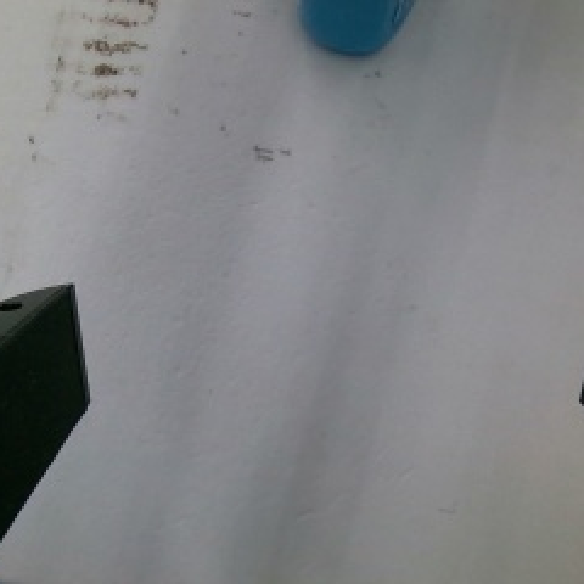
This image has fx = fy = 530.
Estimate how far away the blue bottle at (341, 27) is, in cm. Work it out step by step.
Real span ≈ 3.8 cm
Edge pixels: (305, 27), (397, 27)
Apparent span = 397 − 305 = 92 px
Depth = focal length × real span / apparent span = 530 × 3.8 / 92 = 21.9 cm
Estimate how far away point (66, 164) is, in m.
0.229
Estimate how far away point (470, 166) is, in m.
0.223
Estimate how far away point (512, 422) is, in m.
0.212
